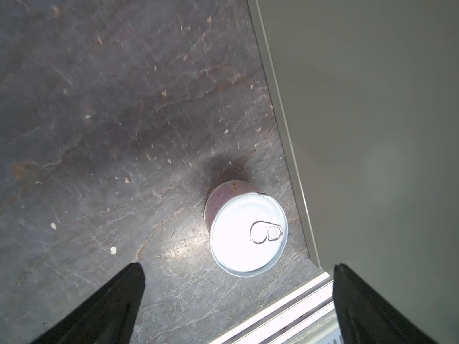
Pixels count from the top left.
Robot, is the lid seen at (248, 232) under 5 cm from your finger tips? Nope.
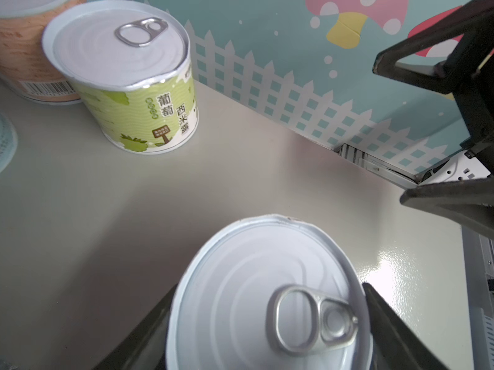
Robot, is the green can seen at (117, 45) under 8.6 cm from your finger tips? Nope.
